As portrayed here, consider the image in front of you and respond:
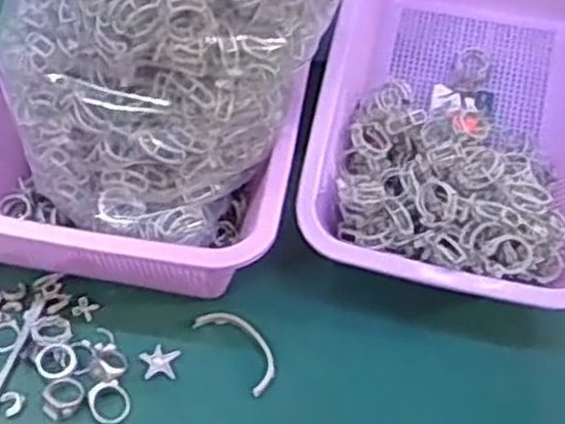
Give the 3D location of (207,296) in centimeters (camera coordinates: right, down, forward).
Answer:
(-5.0, 5.6, 53.1)

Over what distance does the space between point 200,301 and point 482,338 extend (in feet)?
0.60

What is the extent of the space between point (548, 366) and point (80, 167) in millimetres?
320

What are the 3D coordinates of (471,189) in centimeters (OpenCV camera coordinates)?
(12.0, -1.4, 52.7)

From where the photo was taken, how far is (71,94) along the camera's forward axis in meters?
0.46

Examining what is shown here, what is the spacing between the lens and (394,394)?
0.50 meters

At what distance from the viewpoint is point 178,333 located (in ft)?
1.71

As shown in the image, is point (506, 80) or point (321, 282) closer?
point (321, 282)

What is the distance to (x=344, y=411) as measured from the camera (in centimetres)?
49.3

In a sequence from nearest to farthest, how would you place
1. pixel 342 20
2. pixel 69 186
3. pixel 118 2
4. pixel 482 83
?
pixel 118 2 → pixel 69 186 → pixel 342 20 → pixel 482 83

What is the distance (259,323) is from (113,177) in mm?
133

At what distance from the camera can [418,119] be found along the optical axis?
56.1 cm

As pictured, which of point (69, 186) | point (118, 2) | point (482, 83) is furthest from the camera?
point (482, 83)

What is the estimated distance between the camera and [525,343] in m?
0.53

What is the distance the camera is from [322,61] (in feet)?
1.77

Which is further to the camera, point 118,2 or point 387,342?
point 387,342

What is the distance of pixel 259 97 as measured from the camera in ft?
1.56

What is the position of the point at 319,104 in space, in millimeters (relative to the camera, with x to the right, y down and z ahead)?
(25, -72, 546)

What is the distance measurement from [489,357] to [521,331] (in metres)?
0.03

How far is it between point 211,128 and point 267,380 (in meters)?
0.16

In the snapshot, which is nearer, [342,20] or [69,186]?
[69,186]

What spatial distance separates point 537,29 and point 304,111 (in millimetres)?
205

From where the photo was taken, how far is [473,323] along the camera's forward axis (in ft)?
1.76
